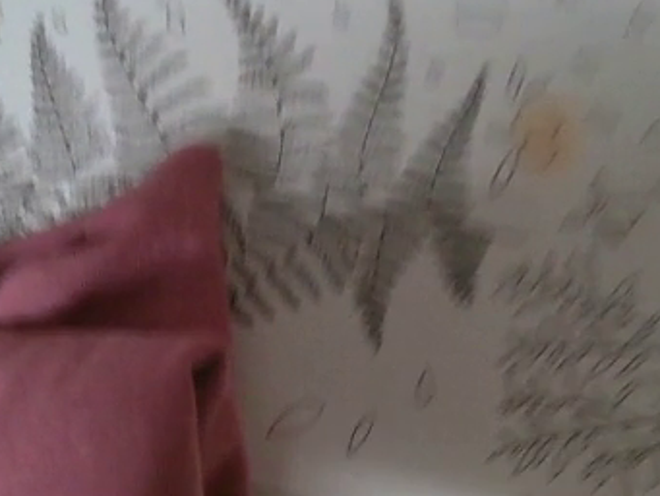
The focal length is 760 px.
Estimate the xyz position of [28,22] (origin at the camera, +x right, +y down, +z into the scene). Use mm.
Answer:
(-77, -58, 191)

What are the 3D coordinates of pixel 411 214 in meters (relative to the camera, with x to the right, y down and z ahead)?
(0.016, -0.007, 0.158)

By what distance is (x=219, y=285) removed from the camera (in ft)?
0.492

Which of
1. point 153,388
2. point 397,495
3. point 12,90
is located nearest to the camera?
point 153,388

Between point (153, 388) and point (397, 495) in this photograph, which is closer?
point (153, 388)

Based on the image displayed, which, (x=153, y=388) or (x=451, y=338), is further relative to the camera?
(x=451, y=338)

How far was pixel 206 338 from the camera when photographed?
0.433 feet

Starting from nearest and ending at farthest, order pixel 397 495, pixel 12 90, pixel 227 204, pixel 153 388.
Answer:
pixel 153 388, pixel 397 495, pixel 227 204, pixel 12 90

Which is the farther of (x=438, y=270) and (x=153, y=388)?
(x=438, y=270)

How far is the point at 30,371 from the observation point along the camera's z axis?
123 millimetres

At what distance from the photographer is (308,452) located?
14.9 centimetres

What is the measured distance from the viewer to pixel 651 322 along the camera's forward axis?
144 millimetres

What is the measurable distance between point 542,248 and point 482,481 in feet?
0.150

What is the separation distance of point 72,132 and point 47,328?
2.45 inches

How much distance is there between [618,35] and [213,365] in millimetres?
103

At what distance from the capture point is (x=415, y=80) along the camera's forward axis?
0.166m

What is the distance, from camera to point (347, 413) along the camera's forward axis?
0.149 metres

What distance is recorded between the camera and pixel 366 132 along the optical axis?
0.165m

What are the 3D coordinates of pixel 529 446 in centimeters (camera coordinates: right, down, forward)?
(3.7, 3.7, 14.2)

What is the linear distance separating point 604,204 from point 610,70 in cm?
2.7

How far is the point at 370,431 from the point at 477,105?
0.229ft

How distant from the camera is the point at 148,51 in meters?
0.181

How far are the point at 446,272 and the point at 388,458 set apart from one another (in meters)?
0.038
